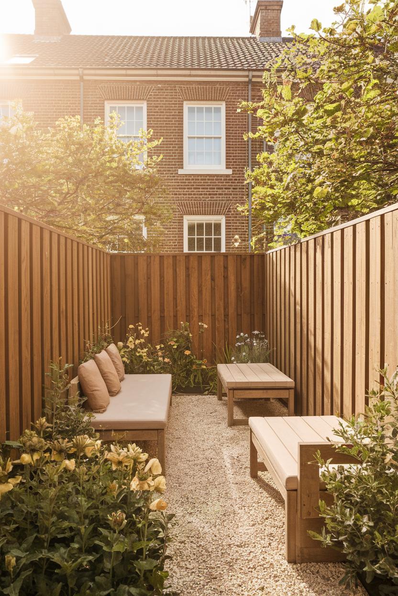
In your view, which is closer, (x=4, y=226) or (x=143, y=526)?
(x=143, y=526)

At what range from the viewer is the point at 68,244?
4.09 metres

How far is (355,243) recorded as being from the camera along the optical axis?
331cm

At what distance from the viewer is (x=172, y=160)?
39.2 ft

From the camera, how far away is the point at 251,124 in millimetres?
12078

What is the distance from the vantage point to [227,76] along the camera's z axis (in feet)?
39.1

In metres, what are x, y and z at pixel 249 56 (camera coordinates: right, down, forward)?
(1.44, -6.88, 12.98)

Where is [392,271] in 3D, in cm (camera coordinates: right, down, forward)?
(113, -15, 266)

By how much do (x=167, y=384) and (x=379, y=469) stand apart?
3291 mm

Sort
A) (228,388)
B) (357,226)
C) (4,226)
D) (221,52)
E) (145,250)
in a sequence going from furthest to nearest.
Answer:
(221,52) → (145,250) → (228,388) → (357,226) → (4,226)

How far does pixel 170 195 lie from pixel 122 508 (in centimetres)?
1044

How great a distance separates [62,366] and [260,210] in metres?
2.79

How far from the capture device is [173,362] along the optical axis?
716 centimetres

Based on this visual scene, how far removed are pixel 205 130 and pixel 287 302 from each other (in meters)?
7.93

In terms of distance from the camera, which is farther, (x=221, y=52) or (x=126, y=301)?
(x=221, y=52)

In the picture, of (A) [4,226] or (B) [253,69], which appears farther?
(B) [253,69]

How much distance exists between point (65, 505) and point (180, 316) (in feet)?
17.7

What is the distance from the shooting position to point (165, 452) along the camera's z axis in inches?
151

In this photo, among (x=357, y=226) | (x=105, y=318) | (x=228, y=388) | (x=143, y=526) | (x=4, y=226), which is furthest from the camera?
(x=105, y=318)

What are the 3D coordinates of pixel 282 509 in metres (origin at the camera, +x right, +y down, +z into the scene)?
(0.58, 1.45, 3.13)

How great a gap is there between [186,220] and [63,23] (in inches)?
355

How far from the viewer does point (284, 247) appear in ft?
19.1

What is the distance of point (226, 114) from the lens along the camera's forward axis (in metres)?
12.1
